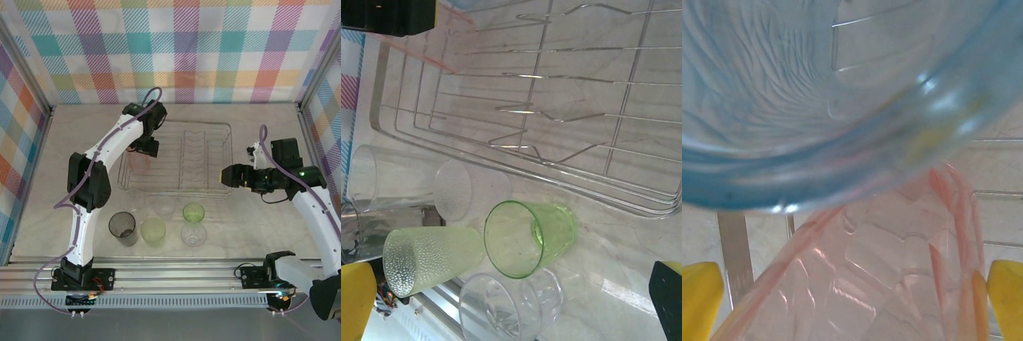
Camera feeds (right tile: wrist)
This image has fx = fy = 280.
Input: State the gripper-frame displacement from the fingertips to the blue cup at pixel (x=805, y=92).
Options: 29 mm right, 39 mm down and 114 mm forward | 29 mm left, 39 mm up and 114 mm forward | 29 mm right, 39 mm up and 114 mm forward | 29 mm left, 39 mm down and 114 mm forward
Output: 29 mm left, 39 mm up and 114 mm forward
